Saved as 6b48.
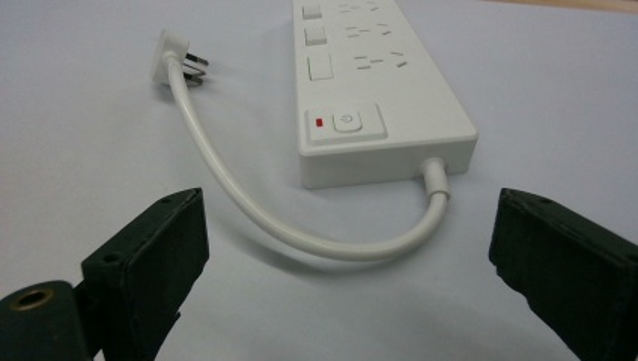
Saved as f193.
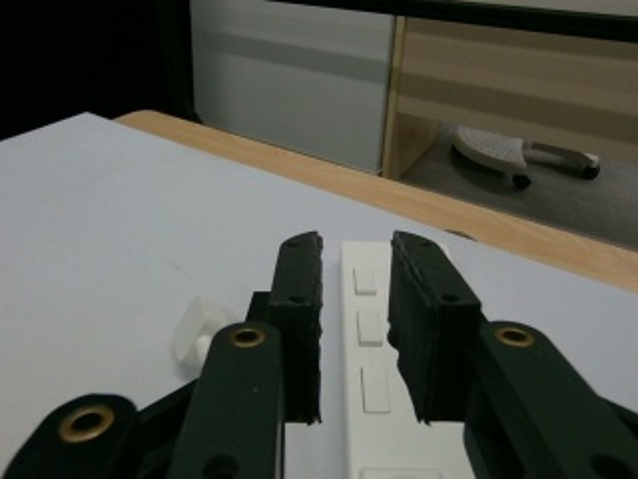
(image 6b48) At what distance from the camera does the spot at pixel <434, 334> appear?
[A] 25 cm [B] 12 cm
B
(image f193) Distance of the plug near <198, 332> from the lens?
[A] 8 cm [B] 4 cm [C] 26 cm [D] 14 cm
C
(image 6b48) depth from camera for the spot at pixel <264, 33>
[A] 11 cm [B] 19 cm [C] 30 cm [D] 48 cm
C
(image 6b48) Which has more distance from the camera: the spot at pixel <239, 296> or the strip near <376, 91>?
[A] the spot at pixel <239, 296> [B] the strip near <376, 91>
B
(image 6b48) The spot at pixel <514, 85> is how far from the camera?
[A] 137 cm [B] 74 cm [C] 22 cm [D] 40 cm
C
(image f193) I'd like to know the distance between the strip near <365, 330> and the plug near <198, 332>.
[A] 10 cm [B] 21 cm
A
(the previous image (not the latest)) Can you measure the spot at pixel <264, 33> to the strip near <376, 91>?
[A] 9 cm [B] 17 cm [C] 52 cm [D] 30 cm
B
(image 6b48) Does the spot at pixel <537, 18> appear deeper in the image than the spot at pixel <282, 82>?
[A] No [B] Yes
B
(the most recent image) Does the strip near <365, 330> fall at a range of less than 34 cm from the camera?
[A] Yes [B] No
A
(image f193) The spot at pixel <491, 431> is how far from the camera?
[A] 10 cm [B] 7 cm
B
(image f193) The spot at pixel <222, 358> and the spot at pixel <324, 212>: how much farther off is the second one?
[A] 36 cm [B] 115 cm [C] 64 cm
A
